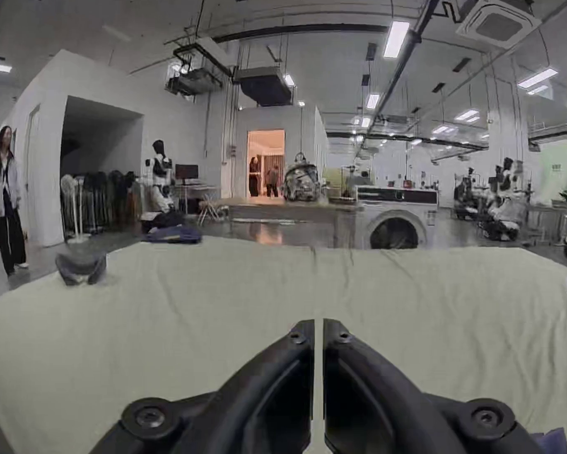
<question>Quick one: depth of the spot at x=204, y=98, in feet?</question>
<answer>19.2</answer>
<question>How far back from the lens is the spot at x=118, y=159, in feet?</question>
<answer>14.7</answer>
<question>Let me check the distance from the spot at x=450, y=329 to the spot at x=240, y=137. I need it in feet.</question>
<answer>23.2</answer>
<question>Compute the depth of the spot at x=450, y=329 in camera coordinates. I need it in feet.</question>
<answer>1.3</answer>
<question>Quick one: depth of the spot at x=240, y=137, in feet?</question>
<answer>21.7</answer>
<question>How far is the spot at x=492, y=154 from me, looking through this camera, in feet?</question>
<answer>15.2</answer>
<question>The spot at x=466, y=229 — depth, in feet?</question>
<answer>13.9</answer>
